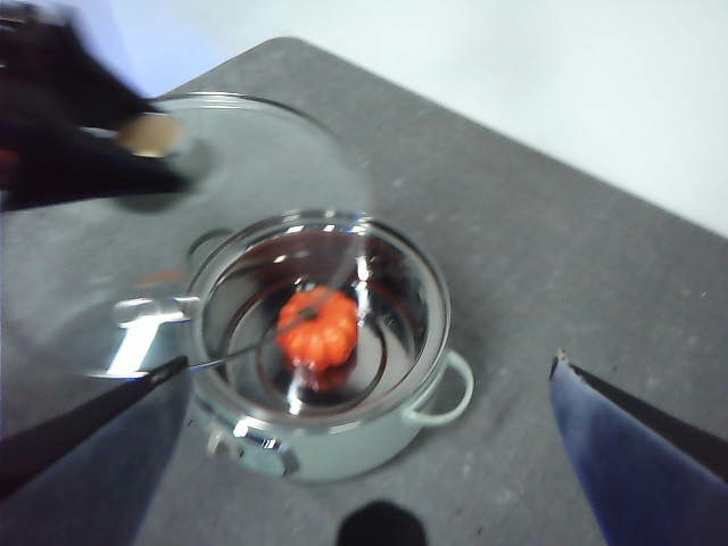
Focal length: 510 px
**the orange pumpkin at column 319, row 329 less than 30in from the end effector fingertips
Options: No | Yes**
Yes

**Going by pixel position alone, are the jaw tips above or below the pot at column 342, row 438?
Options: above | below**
above

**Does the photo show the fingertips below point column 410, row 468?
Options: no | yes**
no

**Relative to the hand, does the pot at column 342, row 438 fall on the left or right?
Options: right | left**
left

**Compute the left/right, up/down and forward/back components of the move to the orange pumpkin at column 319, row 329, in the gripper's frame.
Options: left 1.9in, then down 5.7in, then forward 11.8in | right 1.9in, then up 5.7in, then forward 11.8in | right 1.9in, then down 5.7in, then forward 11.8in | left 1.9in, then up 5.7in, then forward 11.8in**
left 1.9in, then down 5.7in, then forward 11.8in

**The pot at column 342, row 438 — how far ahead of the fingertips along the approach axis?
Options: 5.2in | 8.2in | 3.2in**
8.2in

